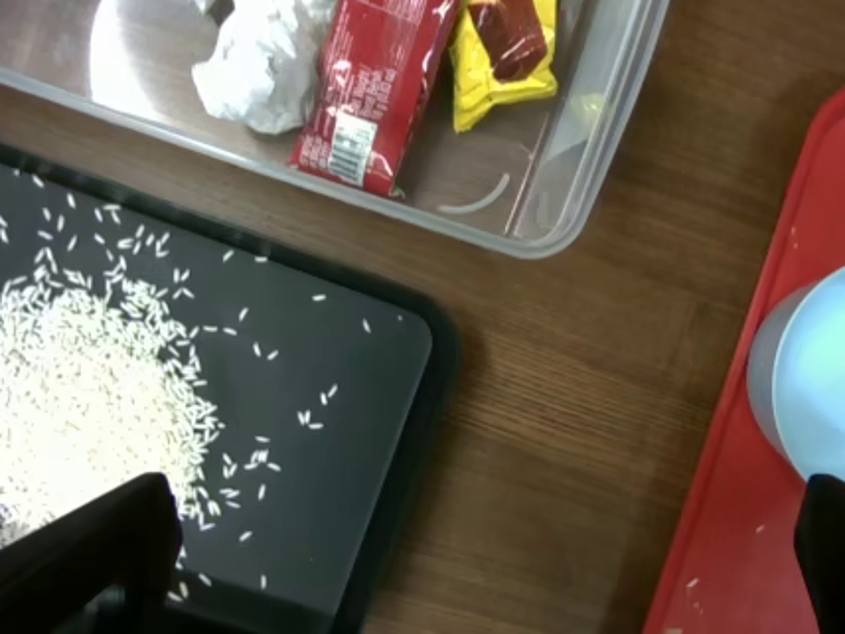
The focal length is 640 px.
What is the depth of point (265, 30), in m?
0.248
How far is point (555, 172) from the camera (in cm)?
26.6
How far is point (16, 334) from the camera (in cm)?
28.2
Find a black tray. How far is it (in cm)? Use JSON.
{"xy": [326, 518], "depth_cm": 29.8}
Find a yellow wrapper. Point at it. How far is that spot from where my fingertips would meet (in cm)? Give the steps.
Where the fingertips would meet: at (487, 507), depth ~ 9.5 cm
Yellow wrapper: at (506, 24), depth ~ 27.2 cm
Forward = object depth - fingertip depth = 27.2 - 9.5 = 17.7 cm
Right of the fingertips ~ 0.6 cm
Down from the fingertips ~ -14.2 cm
Total distance = sqrt(forward**2 + right**2 + down**2) = sqrt(17.7**2 + 0.6**2 + (-14.2)**2) = 22.7 cm
